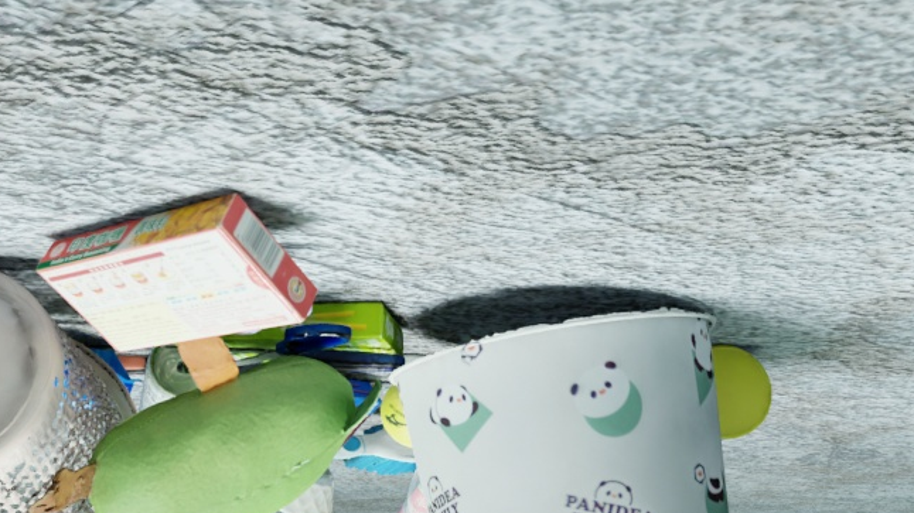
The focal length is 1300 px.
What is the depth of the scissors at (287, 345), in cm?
90.3
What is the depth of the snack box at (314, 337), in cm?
93.8
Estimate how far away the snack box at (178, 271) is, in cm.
72.7
